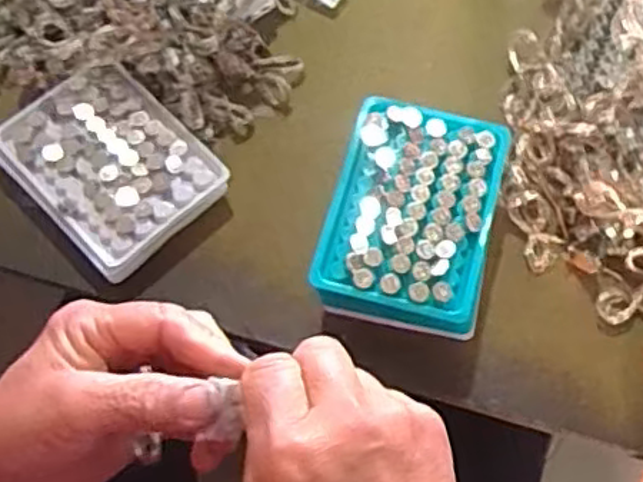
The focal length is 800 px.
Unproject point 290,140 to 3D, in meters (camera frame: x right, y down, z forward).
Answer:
(-0.021, -0.069, 0.556)

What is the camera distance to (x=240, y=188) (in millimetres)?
543

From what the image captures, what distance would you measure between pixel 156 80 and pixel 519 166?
0.807 feet

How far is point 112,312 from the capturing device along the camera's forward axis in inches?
15.08

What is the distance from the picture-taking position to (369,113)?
50.6 cm

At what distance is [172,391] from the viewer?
0.357m

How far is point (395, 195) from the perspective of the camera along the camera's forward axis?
0.481m

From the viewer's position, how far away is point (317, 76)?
1.876ft

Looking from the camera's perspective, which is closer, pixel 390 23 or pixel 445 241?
pixel 445 241

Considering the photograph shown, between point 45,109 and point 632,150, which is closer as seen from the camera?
point 632,150

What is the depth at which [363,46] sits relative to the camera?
0.581 metres

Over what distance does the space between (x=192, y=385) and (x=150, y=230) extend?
6.88 inches

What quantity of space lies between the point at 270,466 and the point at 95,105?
329mm

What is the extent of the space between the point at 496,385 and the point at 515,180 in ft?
0.439

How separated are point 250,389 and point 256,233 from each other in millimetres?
218

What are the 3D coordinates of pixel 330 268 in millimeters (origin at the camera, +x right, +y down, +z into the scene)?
(6, 16, 470)

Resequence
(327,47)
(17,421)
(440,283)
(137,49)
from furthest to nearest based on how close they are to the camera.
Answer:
(327,47) > (137,49) > (440,283) > (17,421)

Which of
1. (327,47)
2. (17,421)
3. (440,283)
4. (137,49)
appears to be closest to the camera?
(17,421)

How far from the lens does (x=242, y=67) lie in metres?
0.560

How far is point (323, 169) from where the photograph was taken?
1.790ft

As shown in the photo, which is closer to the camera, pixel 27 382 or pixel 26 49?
pixel 27 382

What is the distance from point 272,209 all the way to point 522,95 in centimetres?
19.0

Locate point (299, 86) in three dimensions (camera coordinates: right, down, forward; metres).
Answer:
(-0.015, -0.108, 0.566)
